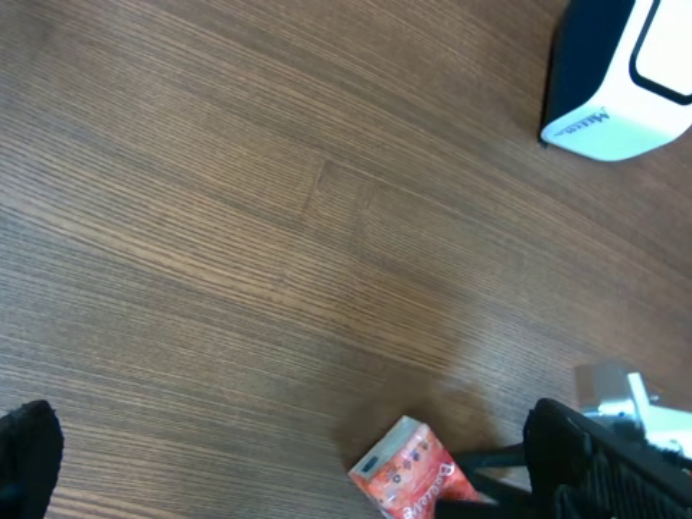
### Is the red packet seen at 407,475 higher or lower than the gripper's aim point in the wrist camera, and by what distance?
Down 0.157m.

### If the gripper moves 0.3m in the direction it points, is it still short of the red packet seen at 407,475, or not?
No.

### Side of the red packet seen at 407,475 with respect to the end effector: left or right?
Right.

